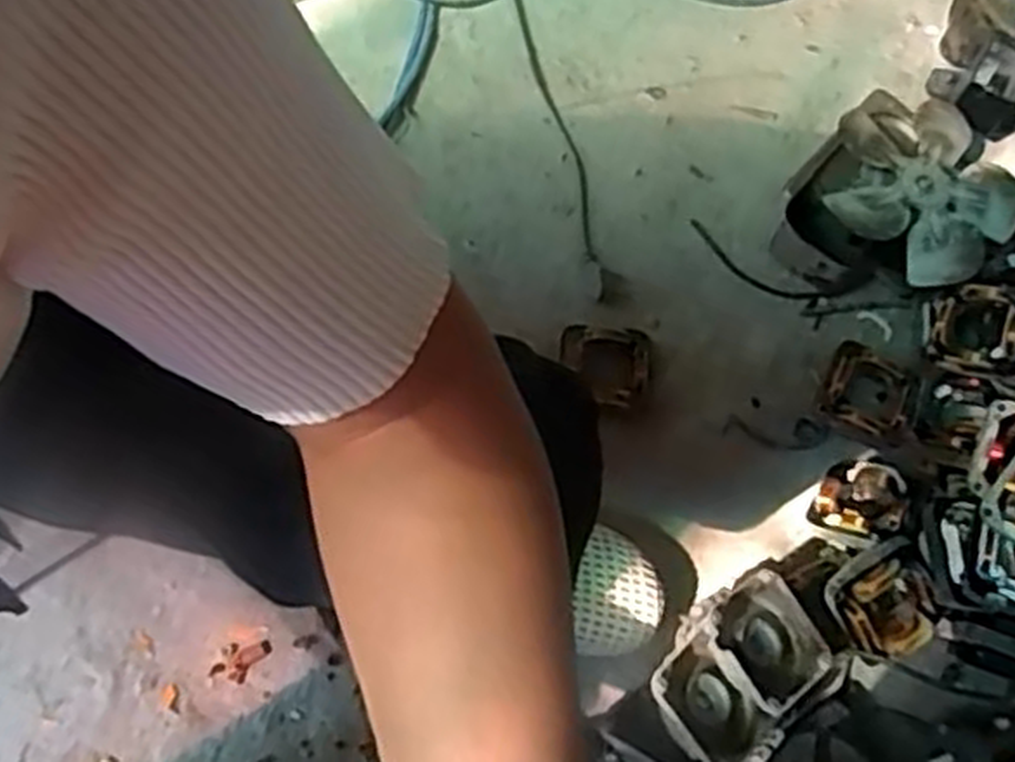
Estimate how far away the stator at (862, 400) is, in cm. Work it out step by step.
Edge pixels: (821, 383), (912, 434)
True size ≈ 9.5 cm
Size in the image = √((912 − 821)² + (434 − 383)²) = 104 px
Focal length ≈ 1010 px
Depth = focal length × true size ÷ size in the image = 1010 × 9.5 ÷ 104 = 92.3 cm
